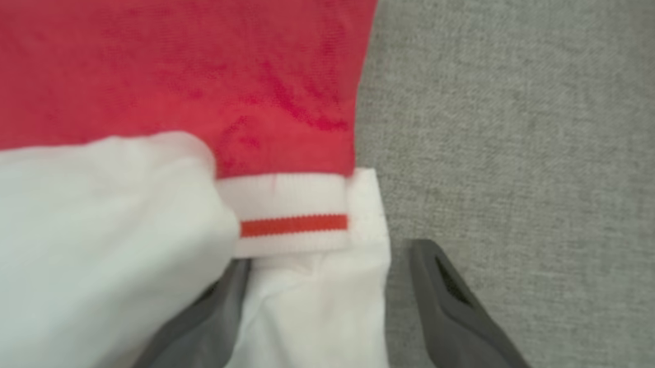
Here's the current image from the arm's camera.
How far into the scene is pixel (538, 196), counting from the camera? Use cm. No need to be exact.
About 10 centimeters.
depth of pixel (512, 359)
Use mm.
About 68 millimeters.
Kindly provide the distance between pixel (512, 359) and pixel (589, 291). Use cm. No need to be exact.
About 4 centimeters.
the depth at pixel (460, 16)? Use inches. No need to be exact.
About 5 inches.
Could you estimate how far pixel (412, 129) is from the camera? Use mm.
About 104 millimeters.
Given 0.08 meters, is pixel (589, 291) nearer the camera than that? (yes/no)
No.
